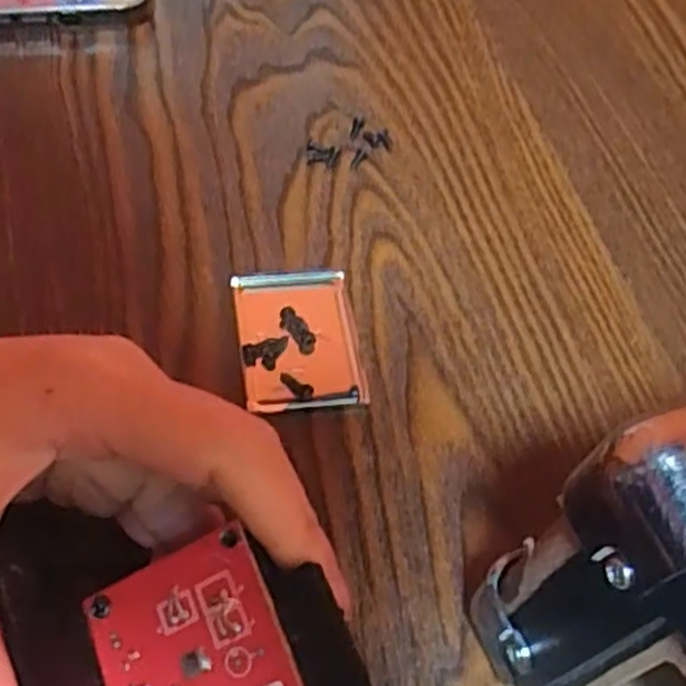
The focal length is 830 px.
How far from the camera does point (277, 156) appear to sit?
0.32 m

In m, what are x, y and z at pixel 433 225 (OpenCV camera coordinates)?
(0.031, -0.040, 0.304)

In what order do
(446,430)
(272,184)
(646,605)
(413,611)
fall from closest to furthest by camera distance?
(646,605) → (413,611) → (446,430) → (272,184)

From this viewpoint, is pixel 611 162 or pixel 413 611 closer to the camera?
pixel 413 611

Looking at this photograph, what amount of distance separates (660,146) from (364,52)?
0.12 m

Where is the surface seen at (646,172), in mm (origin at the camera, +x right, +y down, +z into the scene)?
(111, -62, 328)

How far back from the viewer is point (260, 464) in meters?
0.16

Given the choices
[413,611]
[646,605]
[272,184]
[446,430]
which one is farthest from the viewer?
[272,184]

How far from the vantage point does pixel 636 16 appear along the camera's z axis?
37.7 cm

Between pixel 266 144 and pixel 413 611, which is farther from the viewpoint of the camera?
pixel 266 144

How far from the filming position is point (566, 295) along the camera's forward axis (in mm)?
292

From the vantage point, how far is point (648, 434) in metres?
0.14

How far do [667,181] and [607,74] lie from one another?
66 millimetres

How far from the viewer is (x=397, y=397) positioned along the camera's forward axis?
264 millimetres

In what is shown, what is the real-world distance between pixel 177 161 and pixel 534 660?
214mm

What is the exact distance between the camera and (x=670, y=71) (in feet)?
1.18

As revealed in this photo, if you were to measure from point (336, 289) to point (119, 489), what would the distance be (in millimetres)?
115

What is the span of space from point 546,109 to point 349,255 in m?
0.11

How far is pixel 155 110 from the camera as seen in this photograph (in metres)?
0.33

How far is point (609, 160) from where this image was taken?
0.33 metres

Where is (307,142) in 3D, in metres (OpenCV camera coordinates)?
(-0.014, -0.074, 0.320)

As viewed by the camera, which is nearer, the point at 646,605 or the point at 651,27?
the point at 646,605

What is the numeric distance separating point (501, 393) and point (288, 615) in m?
0.13
